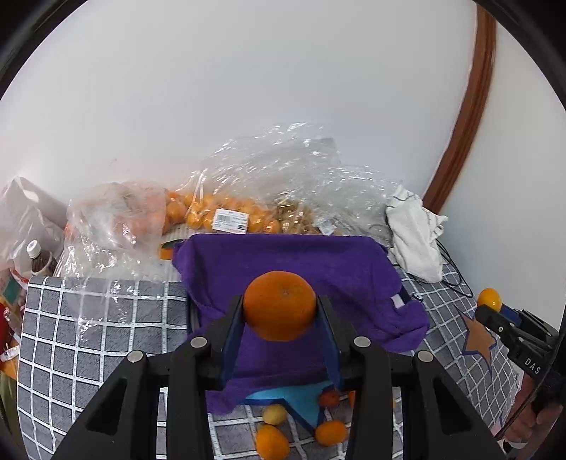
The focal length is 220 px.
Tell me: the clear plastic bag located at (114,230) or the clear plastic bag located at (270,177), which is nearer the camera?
clear plastic bag located at (114,230)
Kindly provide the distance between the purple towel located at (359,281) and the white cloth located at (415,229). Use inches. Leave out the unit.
7.2
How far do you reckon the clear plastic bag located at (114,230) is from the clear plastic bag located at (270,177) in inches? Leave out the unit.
11.3
